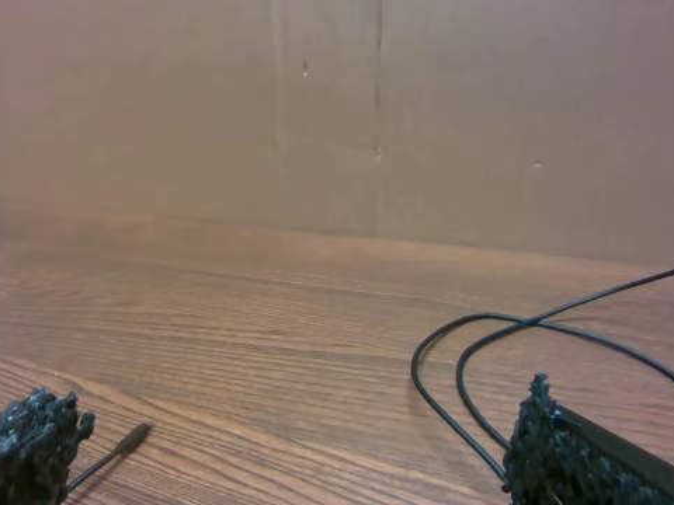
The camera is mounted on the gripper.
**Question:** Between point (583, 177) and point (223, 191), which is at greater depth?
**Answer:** Point (223, 191)

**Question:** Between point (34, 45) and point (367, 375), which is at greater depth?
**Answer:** Point (34, 45)

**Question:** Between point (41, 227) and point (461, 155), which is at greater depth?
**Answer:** Point (41, 227)

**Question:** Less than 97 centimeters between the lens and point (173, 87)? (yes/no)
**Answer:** Yes

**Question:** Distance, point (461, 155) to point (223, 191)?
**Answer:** 36 centimeters

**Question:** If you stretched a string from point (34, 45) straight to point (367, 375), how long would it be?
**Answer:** 76 centimeters

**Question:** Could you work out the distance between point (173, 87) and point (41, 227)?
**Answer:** 33 centimeters

